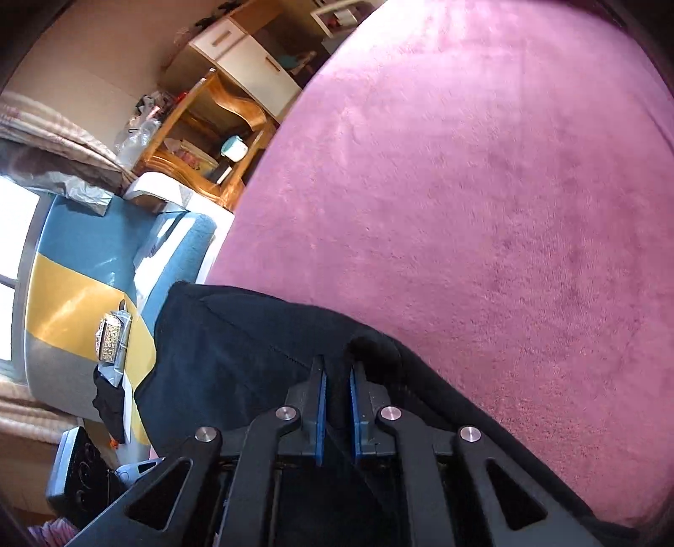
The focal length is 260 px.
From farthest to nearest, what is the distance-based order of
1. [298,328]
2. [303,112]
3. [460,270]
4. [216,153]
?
[216,153] > [303,112] > [298,328] > [460,270]

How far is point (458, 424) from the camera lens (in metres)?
0.098

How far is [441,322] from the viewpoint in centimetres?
12.2

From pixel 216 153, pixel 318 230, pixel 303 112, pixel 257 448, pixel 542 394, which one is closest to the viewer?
pixel 257 448

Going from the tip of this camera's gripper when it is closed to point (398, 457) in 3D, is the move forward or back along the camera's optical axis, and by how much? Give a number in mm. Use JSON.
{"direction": "back", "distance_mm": 67}

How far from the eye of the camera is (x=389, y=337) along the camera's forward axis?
0.127 metres

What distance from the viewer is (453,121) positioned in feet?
0.480

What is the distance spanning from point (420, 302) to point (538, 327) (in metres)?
0.065

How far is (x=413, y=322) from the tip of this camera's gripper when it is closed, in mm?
46

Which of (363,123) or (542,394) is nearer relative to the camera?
(542,394)

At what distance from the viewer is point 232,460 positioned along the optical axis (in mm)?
62

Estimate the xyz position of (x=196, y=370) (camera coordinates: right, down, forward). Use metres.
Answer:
(-0.123, 0.069, 0.203)

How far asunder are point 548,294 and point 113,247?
130.0cm

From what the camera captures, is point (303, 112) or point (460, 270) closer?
point (460, 270)

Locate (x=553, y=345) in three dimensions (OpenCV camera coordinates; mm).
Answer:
(103, 24, 87)

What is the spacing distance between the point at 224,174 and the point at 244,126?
37.1cm

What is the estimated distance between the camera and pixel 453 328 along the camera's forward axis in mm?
118

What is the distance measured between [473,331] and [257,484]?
0.111 m

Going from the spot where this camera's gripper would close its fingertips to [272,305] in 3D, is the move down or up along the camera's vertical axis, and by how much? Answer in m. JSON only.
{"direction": "up", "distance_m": 0.029}

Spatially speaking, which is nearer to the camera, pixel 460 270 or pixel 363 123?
pixel 460 270

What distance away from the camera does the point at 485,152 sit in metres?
0.128

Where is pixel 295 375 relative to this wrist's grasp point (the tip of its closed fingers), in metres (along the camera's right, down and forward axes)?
(-0.022, 0.010, 0.013)

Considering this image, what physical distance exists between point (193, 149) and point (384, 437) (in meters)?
1.336

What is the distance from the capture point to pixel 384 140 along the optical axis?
176 millimetres

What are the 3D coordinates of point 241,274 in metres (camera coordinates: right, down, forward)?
(-0.084, -0.018, 0.227)

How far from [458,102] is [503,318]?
0.567 feet

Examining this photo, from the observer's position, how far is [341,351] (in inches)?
5.20
